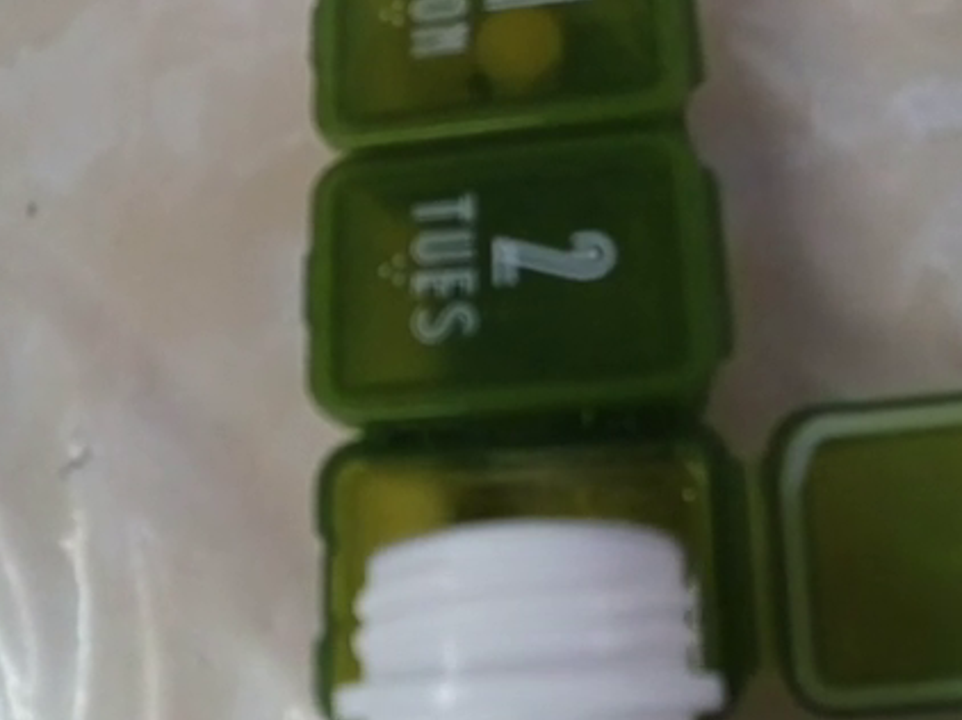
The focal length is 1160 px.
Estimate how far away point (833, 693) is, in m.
0.10
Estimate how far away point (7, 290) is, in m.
0.15
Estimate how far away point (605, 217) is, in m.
0.11
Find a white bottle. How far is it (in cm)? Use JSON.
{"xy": [525, 648], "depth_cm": 7.5}
